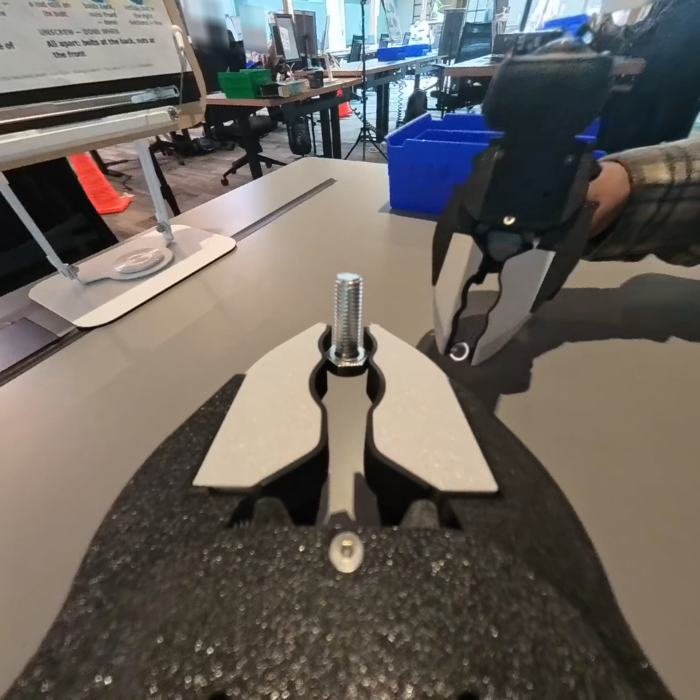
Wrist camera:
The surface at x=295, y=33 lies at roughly 275.1 cm from the camera.
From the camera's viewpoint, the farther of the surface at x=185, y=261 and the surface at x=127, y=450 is the surface at x=185, y=261.
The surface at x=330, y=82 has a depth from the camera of 243.7 cm.
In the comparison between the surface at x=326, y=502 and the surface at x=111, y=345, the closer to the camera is the surface at x=326, y=502.
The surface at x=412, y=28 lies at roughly 429.4 cm from the camera.
